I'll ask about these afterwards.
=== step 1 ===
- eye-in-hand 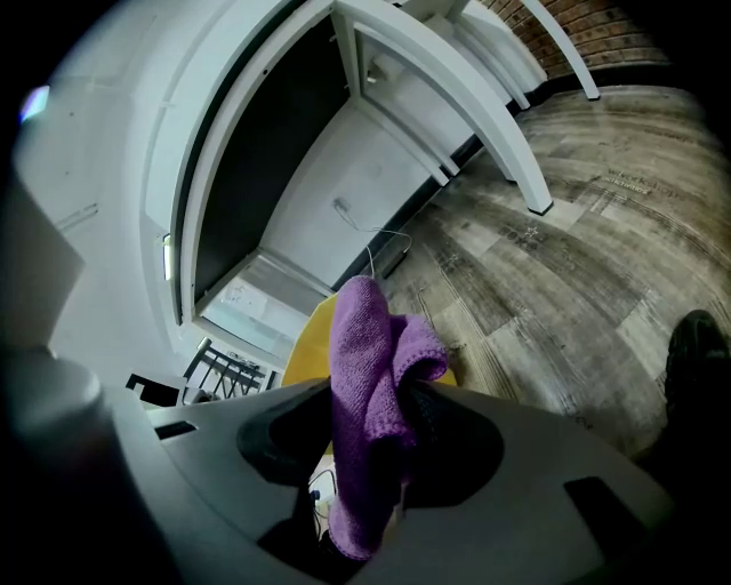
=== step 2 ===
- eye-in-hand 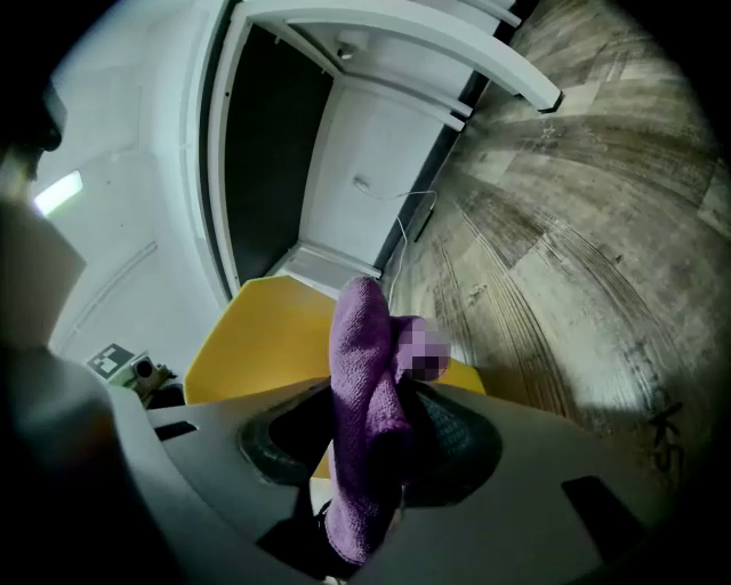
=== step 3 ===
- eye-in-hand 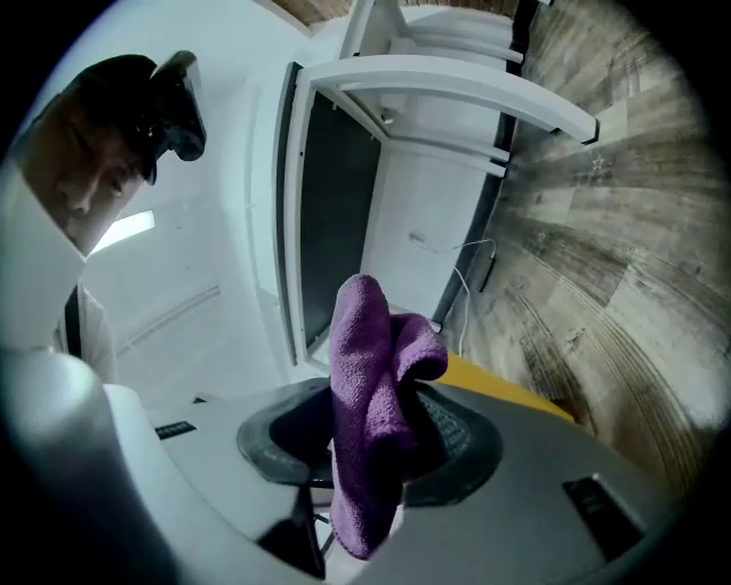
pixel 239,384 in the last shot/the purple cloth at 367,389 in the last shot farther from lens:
pixel 239,384 in the last shot
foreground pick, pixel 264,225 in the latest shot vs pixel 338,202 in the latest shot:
pixel 338,202 in the latest shot
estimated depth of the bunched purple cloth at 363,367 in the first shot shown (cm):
8.6
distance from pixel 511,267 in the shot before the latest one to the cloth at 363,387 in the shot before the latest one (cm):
26.6
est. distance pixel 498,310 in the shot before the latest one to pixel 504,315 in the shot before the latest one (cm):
1.6
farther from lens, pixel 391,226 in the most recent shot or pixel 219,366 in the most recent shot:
pixel 219,366 in the most recent shot
